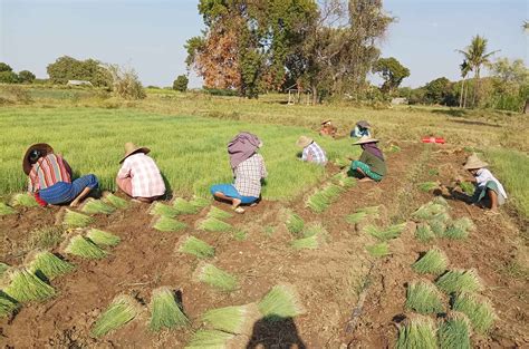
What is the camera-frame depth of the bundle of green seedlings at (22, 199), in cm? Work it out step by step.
Opposite edges: (10, 201), (36, 201)
Actual span across the line of sight ≈ 29.4 cm
Span in pixels = 36 − 10 = 26 px
Focal length ≈ 400 px
Depth = focal length × actual span / span in pixels = 400 × 29.4 / 26 = 452.3 cm
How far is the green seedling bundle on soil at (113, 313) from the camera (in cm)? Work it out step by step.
Opposite edges: (91, 332), (139, 303)
Actual span across the line of sight ≈ 34.6 cm
Span in pixels = √((139 − 91)² + (332 − 303)²) = 56 px
Depth = focal length × actual span / span in pixels = 400 × 34.6 / 56 = 247.1 cm
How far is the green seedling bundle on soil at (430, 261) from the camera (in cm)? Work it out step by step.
Opposite edges: (413, 264), (448, 264)
Actual span across the line of sight ≈ 30.0 cm
Span in pixels = 448 − 413 = 35 px
Depth = focal length × actual span / span in pixels = 400 × 30.0 / 35 = 342.9 cm
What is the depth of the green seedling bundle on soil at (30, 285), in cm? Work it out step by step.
Opposite edges: (7, 271), (44, 299)
Actual span across the line of sight ≈ 30.6 cm
Span in pixels = √((44 − 7)² + (299 − 271)²) = 46 px
Depth = focal length × actual span / span in pixels = 400 × 30.6 / 46 = 266.1 cm
